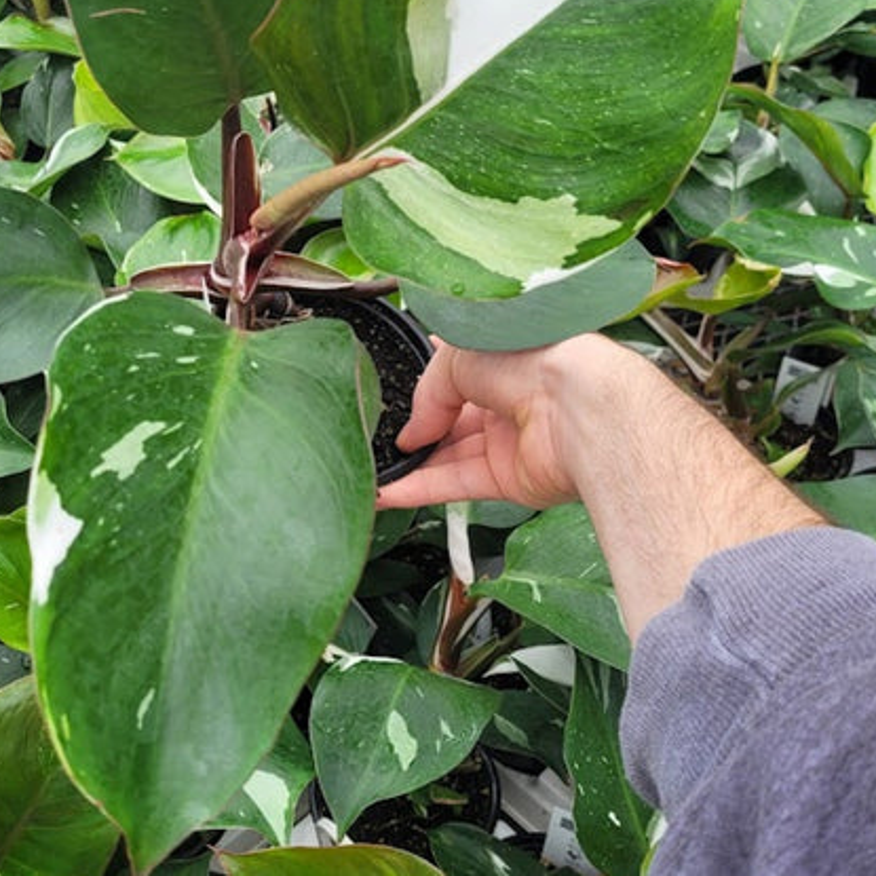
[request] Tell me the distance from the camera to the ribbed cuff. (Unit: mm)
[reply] 526 millimeters
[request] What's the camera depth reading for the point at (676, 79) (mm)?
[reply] 524 millimeters
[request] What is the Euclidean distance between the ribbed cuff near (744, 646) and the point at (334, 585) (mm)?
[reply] 135 millimeters
